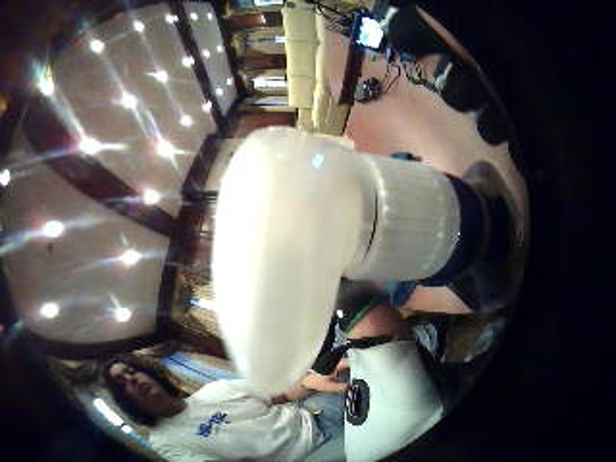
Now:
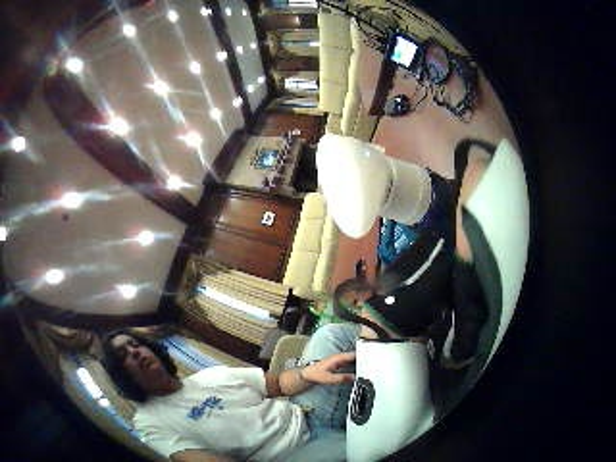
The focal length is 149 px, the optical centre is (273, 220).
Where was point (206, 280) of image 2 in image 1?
[198, 291]
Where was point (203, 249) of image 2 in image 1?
[190, 260]
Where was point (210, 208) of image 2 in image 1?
[191, 218]
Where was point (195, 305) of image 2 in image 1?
[191, 318]
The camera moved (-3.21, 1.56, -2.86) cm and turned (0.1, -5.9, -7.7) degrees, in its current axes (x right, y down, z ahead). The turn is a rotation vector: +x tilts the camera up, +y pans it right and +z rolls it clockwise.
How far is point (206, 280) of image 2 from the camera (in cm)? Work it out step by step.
In image 1: (198, 291)
Lens distortion: too large to triangulate
Depth by eye ~ 366.8 cm
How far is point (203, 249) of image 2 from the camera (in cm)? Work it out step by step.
In image 1: (190, 260)
Lens distortion: too large to triangulate
Depth by eye ~ 407.3 cm
